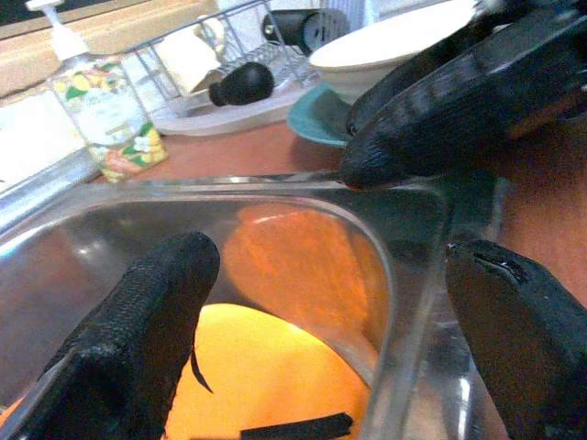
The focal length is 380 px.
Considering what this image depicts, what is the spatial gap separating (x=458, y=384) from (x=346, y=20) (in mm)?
590

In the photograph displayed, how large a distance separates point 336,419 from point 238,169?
22.7 centimetres

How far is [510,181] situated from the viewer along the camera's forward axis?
20.1 centimetres

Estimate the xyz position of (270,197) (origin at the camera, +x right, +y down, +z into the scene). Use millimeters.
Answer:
(-18, -18, 273)

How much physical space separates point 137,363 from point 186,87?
52.9 cm

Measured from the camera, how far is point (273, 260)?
0.998ft

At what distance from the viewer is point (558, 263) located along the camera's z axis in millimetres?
150

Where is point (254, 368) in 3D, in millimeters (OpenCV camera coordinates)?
(-34, 123, 311)

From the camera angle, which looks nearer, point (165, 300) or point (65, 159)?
point (165, 300)

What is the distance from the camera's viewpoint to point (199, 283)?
9.0 centimetres

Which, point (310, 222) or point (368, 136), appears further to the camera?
point (310, 222)

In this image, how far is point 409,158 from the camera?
119 millimetres

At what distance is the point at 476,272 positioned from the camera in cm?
8.4

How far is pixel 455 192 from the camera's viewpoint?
0.202m

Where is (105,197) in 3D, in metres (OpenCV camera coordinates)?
(-0.196, -0.025, 0.382)

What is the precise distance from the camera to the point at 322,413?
0.920ft

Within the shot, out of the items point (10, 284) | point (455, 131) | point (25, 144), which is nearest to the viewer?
point (455, 131)

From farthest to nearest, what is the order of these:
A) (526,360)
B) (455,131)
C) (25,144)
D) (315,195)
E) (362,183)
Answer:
(25,144)
(315,195)
(362,183)
(455,131)
(526,360)

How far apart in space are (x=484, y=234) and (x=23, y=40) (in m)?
0.572

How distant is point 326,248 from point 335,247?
0.038 feet

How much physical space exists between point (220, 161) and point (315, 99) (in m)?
0.121

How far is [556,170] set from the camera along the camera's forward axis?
196mm

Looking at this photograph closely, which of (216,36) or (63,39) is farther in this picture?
(216,36)
